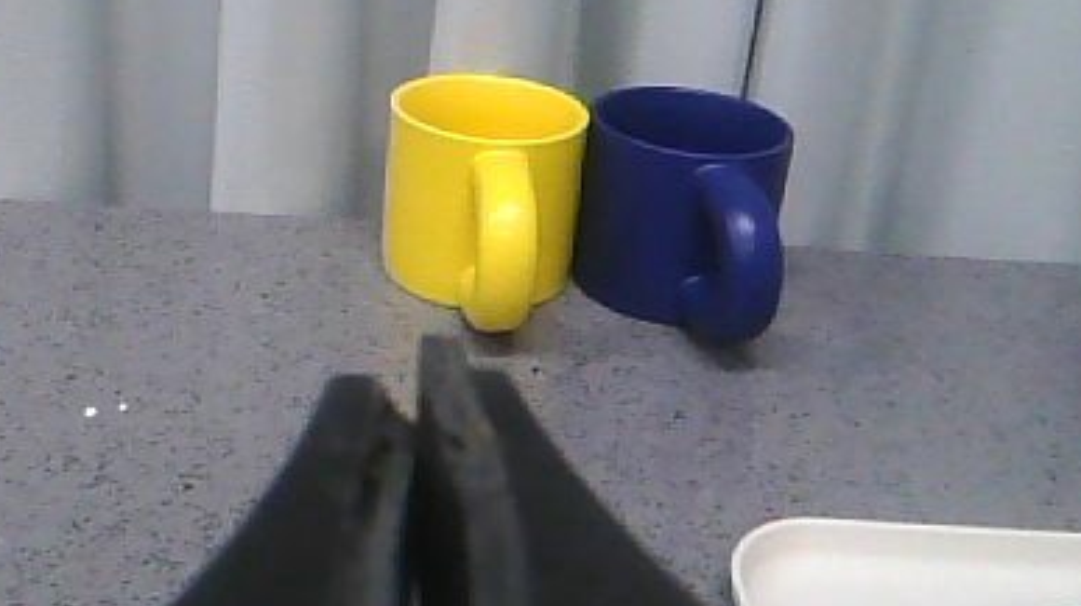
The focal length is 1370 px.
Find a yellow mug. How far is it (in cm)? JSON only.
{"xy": [484, 149], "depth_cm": 57.2}
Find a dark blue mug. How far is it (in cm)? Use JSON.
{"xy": [682, 168], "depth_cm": 57.1}
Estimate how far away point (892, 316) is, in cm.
62.4
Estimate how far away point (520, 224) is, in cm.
54.8
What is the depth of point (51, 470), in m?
0.474
